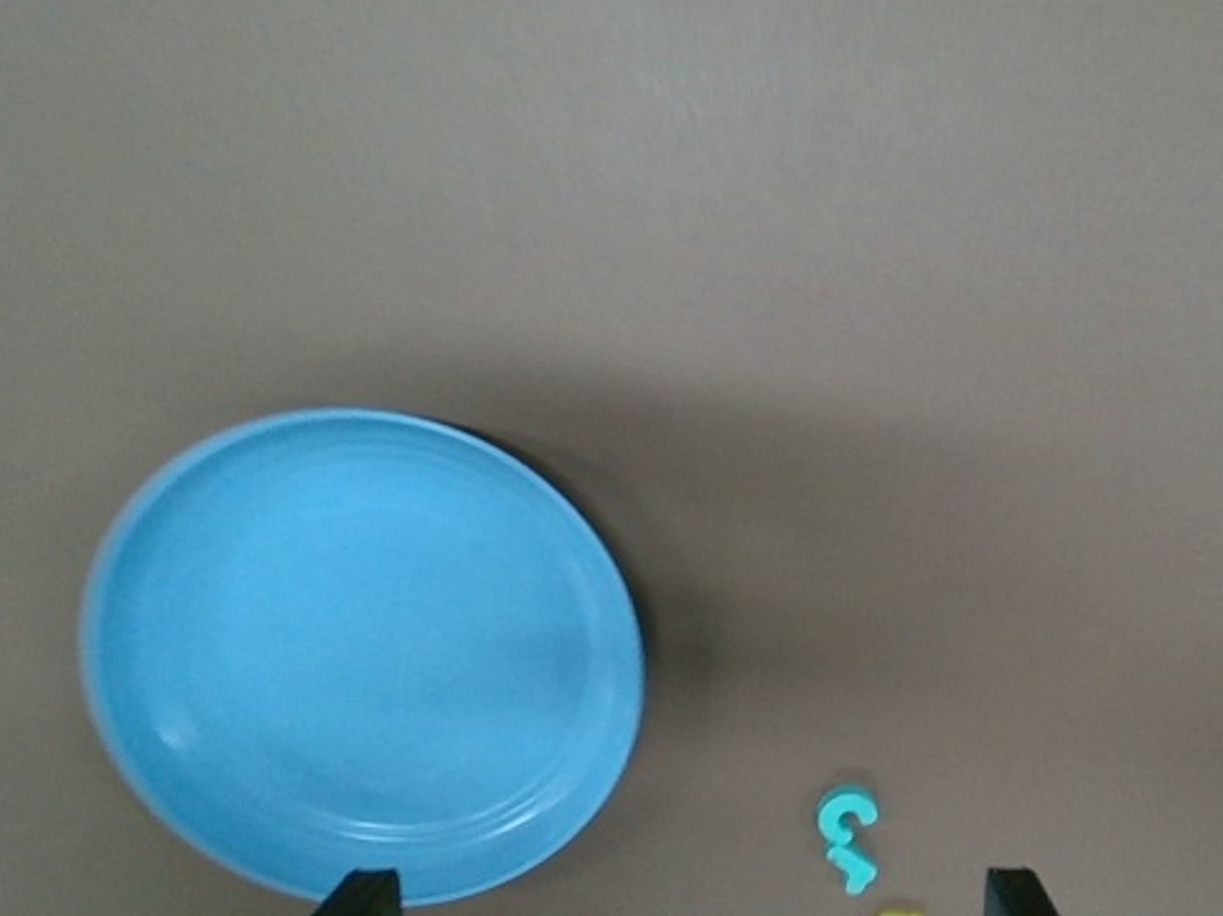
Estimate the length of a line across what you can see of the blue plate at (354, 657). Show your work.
Real size ≈ 20.1 cm
Edges: (80, 657), (644, 657)
Apparent size = 644 − 80 = 564 px
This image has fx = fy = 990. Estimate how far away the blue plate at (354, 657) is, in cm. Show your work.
Distance = focal length × real size ÷ apparent size = 990 × 20.1 ÷ 564 = 35.3 cm
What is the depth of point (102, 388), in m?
0.351
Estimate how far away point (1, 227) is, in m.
0.334
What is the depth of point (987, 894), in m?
0.145
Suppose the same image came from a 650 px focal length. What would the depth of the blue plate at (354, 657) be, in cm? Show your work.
Distance = focal length × real size ÷ apparent size = 650 × 20.1 ÷ 564 = 23.2 cm
